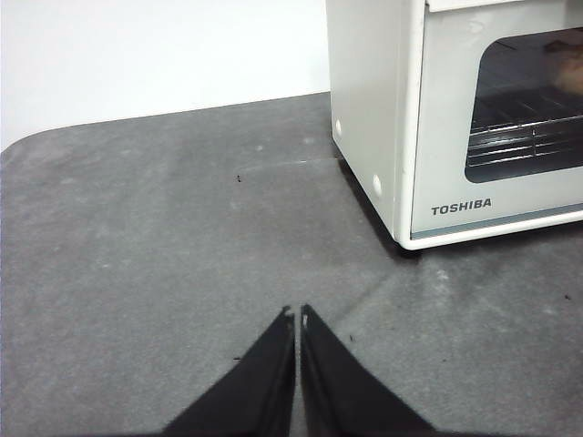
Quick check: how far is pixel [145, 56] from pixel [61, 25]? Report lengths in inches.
4.6

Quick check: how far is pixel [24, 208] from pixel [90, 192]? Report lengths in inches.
2.7

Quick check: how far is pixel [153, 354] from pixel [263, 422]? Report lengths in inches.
8.8

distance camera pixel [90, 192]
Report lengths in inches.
18.5

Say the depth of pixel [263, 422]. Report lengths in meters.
0.068

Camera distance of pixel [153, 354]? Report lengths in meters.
0.265

